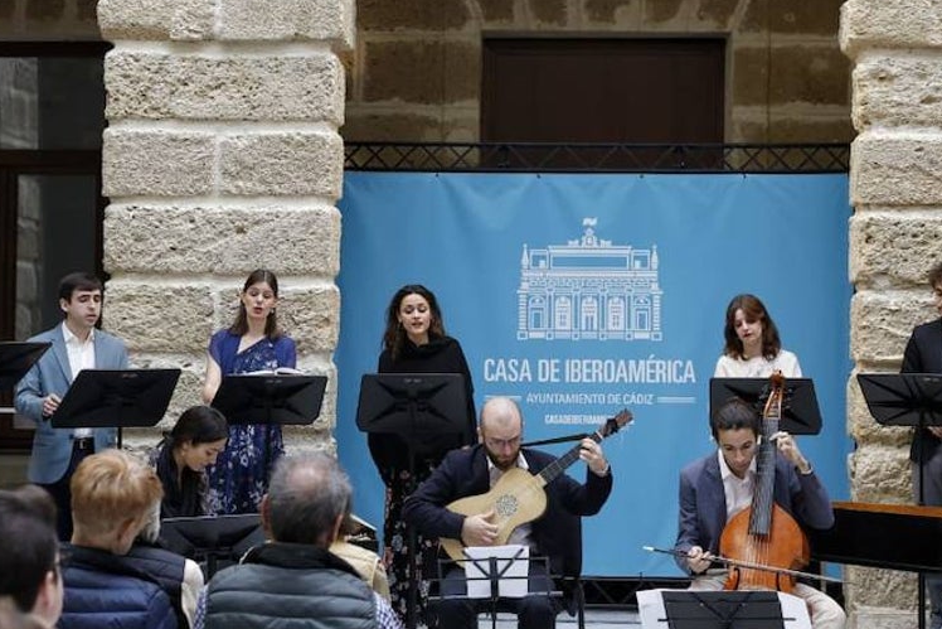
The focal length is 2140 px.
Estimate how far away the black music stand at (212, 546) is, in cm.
712.1
